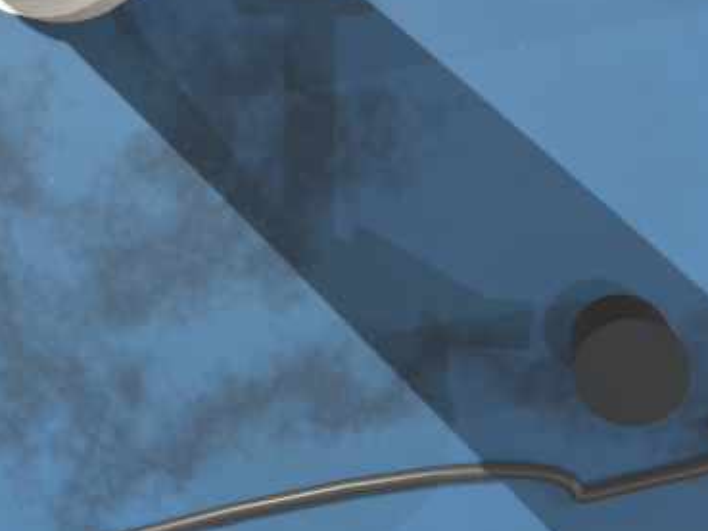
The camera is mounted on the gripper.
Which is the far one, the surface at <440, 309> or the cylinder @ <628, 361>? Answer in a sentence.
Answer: Of the surface at <440, 309> and the cylinder @ <628, 361>, the one with the larger depth is the surface at <440, 309>.
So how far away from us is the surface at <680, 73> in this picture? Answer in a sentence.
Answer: The z-distance from the camera to the surface at <680, 73> is 33.2 cm.
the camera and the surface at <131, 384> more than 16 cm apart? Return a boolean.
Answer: True
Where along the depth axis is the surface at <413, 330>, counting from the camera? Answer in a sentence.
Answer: Measured from the camera, the surface at <413, 330> is 35.8 cm away.
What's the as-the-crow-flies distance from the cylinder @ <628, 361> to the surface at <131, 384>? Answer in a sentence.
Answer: The Euclidean distance from the cylinder @ <628, 361> to the surface at <131, 384> measures 18.3 cm.
